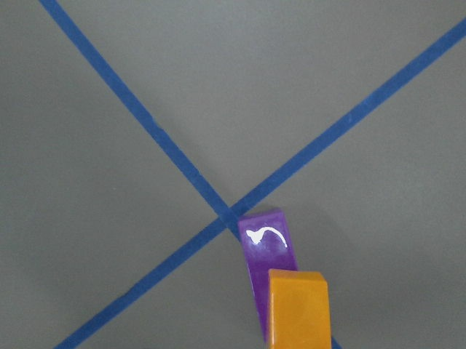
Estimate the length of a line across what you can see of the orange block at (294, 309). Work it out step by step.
Actual size: about 3.1 cm
Opposite edges: (269, 309), (328, 309)
Size in pixels = 328 - 269 = 59 px
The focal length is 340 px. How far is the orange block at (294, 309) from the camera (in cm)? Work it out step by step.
Depth = focal length * actual size / size in pixels = 340 * 3.1 / 59 = 17.9 cm
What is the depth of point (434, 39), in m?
0.23
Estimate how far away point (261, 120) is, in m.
0.24
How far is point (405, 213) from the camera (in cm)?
23.4
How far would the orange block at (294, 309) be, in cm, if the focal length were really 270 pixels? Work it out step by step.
Depth = focal length * actual size / size in pixels = 270 * 3.1 / 59 = 14.2 cm
